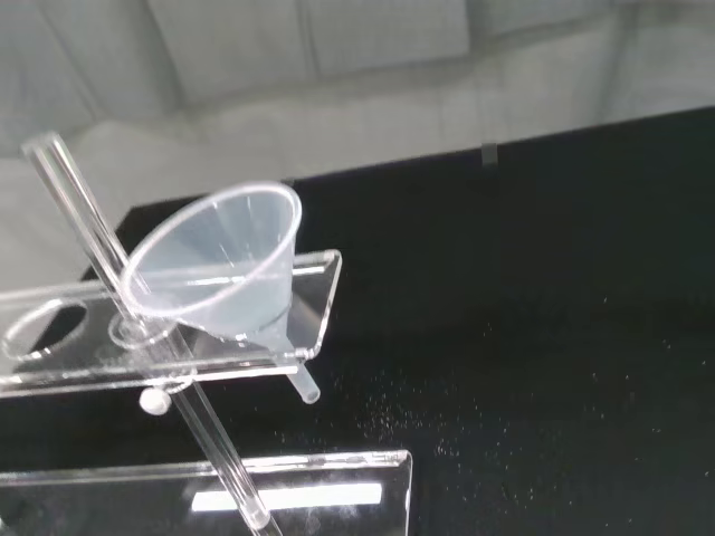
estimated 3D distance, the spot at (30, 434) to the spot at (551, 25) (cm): 90.3
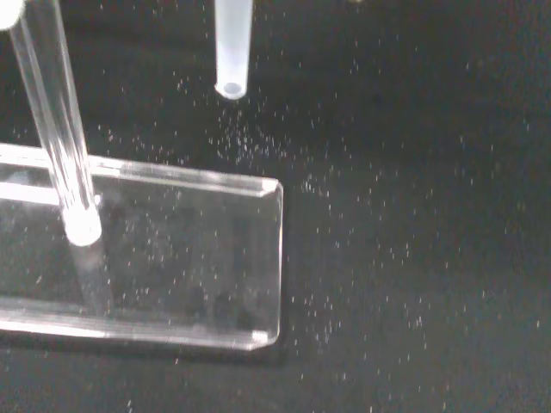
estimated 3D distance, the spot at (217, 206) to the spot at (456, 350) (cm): 14.6
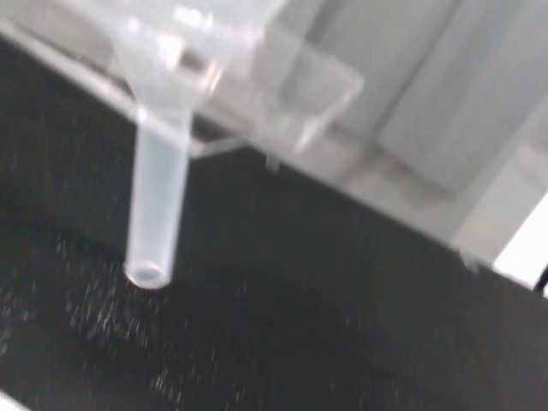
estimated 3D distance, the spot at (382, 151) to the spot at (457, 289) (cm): 50.1
